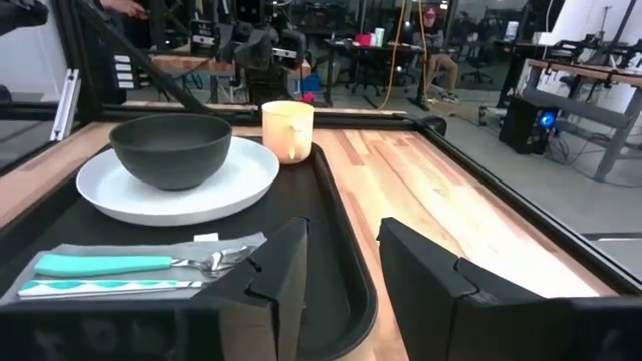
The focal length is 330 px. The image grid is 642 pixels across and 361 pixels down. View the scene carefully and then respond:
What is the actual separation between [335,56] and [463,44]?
5.298 ft

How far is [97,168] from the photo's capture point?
43.4cm

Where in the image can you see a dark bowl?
[171, 148]

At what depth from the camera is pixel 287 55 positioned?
0.523m

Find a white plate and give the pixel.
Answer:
(191,207)

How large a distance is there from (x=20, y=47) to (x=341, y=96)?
10.710 feet

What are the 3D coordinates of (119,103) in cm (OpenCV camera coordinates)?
(-45.7, -17.7, 74.3)

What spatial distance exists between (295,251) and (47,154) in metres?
0.608

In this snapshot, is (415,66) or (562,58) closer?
(562,58)

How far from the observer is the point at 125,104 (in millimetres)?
754

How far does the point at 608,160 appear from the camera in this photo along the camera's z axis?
8.415 feet

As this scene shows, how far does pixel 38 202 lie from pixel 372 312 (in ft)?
1.210

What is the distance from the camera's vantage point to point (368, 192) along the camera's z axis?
483 mm

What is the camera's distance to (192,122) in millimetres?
483

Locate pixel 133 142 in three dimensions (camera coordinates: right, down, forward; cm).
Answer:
(-24.7, -5.1, 43.2)

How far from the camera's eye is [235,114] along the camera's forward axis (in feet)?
2.331

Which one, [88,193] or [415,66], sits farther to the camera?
[415,66]

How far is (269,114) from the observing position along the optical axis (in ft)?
1.662

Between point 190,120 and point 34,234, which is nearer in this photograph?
point 34,234
